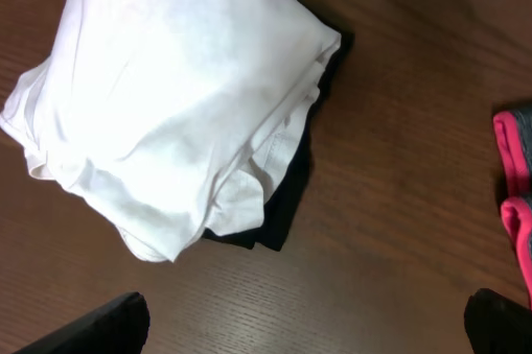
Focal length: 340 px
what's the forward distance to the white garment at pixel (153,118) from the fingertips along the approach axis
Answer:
146 mm
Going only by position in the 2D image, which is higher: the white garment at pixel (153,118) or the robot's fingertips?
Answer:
the white garment at pixel (153,118)
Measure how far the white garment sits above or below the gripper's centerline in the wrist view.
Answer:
up: 16 mm
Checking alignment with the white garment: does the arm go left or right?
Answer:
left
